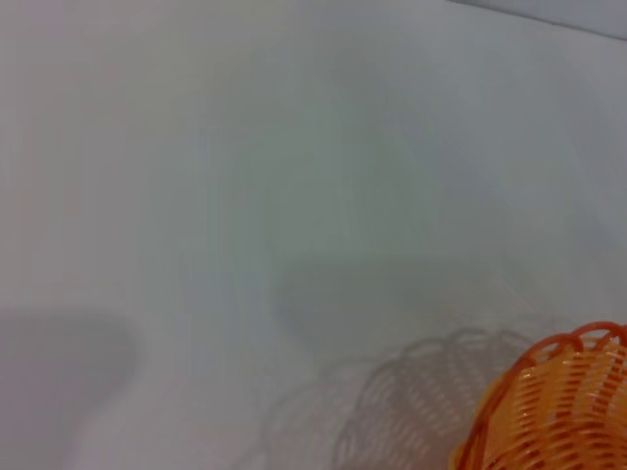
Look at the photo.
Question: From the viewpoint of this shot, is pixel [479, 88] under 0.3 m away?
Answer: No

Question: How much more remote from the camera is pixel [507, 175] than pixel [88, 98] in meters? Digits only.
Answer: 0.115

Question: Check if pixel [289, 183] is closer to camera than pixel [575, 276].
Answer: Yes

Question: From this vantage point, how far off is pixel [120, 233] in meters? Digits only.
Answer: 0.214

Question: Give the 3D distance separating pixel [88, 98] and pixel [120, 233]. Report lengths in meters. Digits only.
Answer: 0.058

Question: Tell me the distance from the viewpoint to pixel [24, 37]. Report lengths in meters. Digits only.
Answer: 0.231

